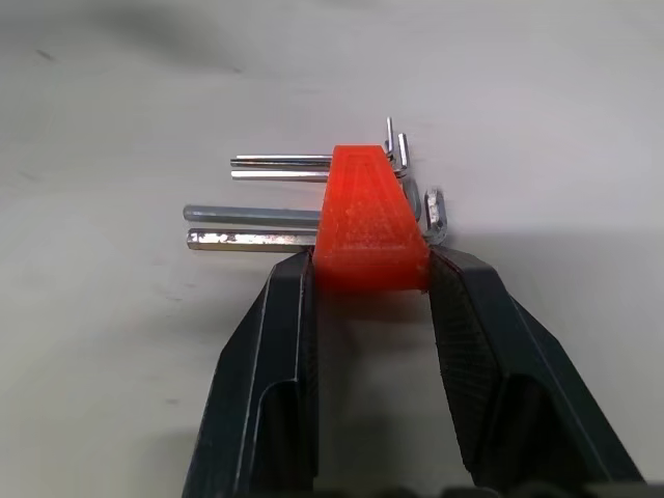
(1) What's the depth to the spot at pixel column 206, row 289? Use cm. Just the number.
Solution: 10.3
(2) How much distance separates the camera from the hex key holder at pixel column 367, row 233? Use cm. Just the number.
Solution: 9.2
(3) Q: distance between the spot at pixel column 388, row 448 and the hex key holder at pixel column 367, row 233? Use cm. Just the number.
Solution: 4.5
(4) How far away does the spot at pixel column 326, row 220 sit from the point where this was shot? Use cm. Just the number.
Solution: 9.5
(5) Check whether the distance from the camera to the spot at pixel column 388, row 448 is below 4 cm. Write 1 for yes and 0 for no.
Solution: 0
(6) Which is further off, the spot at pixel column 186, row 252 or the spot at pixel column 276, row 273?
Solution: spot at pixel column 186, row 252
(7) In terms of distance to the camera, which is greater: the spot at pixel column 530, row 331 or the spot at pixel column 242, row 231?
Solution: spot at pixel column 242, row 231
